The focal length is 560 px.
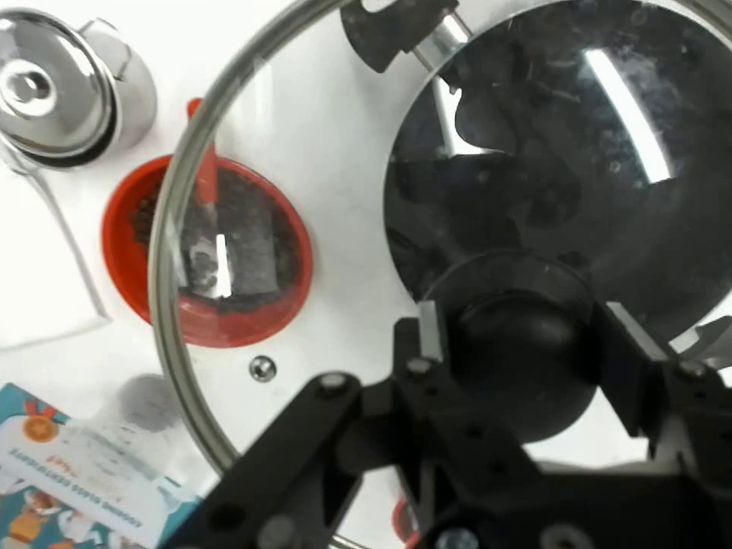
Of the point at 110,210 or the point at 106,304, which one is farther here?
the point at 106,304

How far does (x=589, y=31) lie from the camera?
176mm

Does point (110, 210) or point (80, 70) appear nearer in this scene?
point (80, 70)

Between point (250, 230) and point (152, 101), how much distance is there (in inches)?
11.49

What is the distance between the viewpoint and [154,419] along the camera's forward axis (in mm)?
564

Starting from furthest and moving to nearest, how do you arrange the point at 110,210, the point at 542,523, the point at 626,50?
the point at 110,210 > the point at 626,50 > the point at 542,523

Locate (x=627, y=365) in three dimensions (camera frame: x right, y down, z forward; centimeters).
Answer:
(6.6, 2.3, 13.6)

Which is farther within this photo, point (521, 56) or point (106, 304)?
point (106, 304)

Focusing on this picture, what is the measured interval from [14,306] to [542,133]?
508 millimetres

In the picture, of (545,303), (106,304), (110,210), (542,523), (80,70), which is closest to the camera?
(542,523)

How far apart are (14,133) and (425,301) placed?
359 mm

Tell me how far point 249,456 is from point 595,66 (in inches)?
6.28

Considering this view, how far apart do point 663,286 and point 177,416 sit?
48.1 cm

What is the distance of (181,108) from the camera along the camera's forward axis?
0.45m

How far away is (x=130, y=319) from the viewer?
53.3 cm

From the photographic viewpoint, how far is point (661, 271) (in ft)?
0.63

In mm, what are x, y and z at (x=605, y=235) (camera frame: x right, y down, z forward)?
(84, -14, 191)

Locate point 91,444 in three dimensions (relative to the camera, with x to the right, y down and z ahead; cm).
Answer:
(-26.9, 16.7, 57.6)

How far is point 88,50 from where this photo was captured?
0.38m

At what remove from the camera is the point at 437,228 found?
19.9 cm

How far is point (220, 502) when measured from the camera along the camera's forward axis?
0.09m

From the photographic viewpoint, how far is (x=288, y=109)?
201 millimetres

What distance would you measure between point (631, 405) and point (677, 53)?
0.386ft
